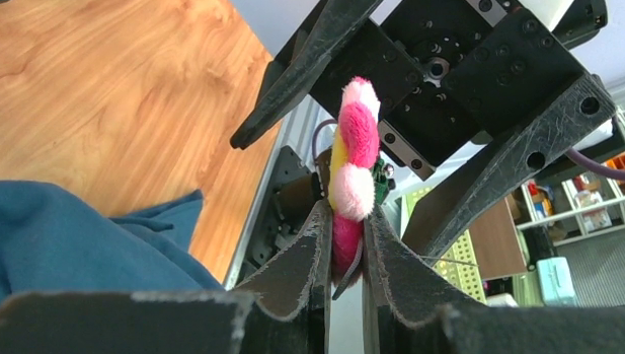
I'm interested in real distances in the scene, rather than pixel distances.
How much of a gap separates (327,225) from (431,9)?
131mm

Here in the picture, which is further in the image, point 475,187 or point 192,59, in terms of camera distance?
point 192,59

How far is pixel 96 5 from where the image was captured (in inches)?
17.04

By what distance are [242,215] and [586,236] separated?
462.2 cm

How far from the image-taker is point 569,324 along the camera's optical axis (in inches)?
1.26

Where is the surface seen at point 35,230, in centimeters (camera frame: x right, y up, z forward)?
(-13.4, -2.6, 22.6)

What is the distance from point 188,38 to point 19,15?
197 millimetres

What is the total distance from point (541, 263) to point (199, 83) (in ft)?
13.440

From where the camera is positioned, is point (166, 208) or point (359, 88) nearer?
point (359, 88)

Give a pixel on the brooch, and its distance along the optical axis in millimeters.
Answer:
(355, 163), 121 millimeters

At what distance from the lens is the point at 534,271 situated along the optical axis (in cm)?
394.6

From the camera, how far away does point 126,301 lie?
3.6cm

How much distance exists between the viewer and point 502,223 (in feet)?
12.104

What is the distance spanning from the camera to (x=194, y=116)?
0.499 meters

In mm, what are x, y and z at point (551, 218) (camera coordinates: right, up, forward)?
(2371, -415, 4148)

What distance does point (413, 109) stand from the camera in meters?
0.214

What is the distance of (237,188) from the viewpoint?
0.518 m

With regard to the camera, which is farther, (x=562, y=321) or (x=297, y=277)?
(x=297, y=277)
